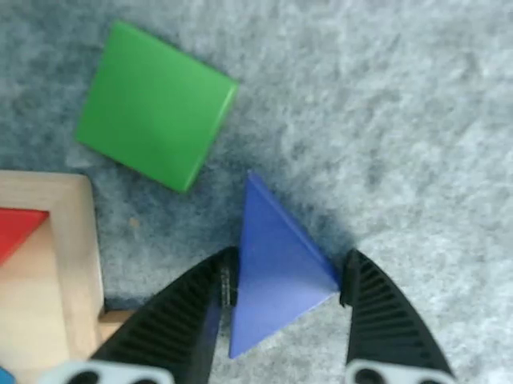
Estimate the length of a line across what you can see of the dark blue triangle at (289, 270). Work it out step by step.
Actual size ≈ 3.1 cm
Edges: (238, 265), (339, 276)
Apparent size = √((339 − 238)² + (276 − 265)²) = 102 px
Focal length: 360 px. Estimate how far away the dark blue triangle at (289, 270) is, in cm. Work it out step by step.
Depth = focal length × actual size / apparent size = 360 × 3.1 / 102 = 10.9 cm
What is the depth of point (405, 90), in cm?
10.3
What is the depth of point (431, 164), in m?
0.109
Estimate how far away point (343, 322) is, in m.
0.127
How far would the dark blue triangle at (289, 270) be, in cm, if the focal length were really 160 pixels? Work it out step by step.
Depth = focal length × actual size / apparent size = 160 × 3.1 / 102 = 4.9 cm
